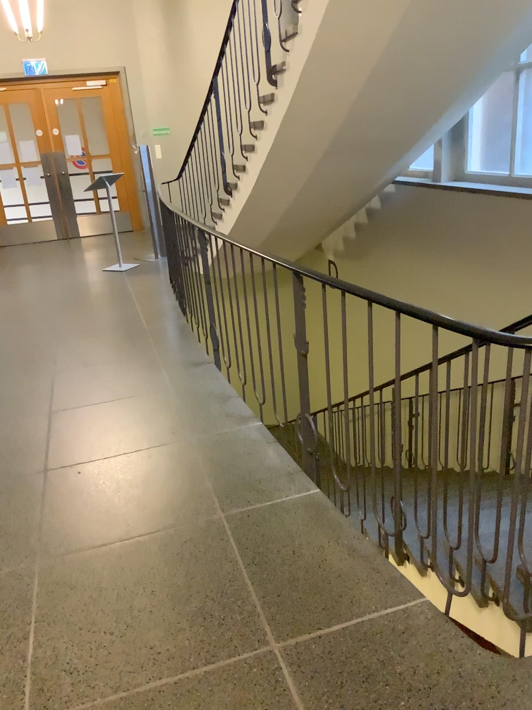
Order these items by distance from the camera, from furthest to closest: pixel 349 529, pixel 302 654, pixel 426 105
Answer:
pixel 426 105 → pixel 349 529 → pixel 302 654

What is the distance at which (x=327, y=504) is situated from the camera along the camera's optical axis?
2330 mm

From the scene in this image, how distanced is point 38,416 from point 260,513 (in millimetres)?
1643

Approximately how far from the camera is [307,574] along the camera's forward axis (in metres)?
1.97

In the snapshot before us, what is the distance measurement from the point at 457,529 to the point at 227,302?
1684 millimetres

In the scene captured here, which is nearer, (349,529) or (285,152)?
(349,529)

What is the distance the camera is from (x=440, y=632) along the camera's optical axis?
5.55ft

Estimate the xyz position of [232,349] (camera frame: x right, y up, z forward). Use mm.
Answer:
(-179, -13, 3291)

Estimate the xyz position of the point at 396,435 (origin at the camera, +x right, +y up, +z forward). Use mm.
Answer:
(546, -366, 2445)

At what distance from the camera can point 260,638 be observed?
173 centimetres

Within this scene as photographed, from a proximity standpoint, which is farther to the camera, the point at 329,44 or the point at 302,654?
the point at 329,44

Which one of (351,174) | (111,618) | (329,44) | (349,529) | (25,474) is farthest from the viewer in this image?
(351,174)

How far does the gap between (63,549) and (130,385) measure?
154cm

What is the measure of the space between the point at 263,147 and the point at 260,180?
0.46 meters

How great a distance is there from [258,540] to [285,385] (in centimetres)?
77

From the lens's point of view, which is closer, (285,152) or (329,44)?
(329,44)

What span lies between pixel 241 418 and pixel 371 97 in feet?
7.35

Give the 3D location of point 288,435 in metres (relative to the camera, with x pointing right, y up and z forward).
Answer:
(0.11, -0.43, 2.86)

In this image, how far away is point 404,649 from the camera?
1655 mm

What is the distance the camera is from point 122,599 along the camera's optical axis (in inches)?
75.7

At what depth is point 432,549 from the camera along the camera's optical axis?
219 centimetres

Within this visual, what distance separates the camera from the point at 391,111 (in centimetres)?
398

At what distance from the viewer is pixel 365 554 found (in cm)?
202
